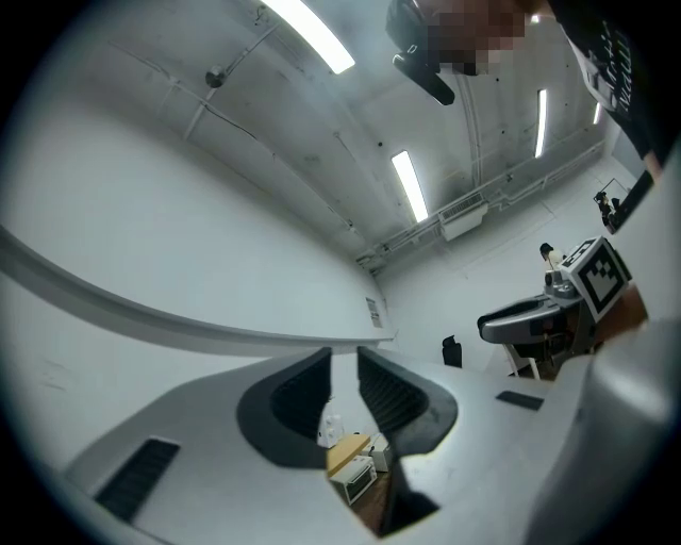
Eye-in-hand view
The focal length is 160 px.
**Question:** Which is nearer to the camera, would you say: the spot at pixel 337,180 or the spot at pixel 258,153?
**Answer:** spot at pixel 258,153

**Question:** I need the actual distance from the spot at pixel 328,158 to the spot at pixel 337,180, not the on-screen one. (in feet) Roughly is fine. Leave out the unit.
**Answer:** 1

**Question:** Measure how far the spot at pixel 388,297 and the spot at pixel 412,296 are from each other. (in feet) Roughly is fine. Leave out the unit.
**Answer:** 2

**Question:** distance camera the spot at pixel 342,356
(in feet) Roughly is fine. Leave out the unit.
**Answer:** 6

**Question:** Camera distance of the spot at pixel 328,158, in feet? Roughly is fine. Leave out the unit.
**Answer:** 6

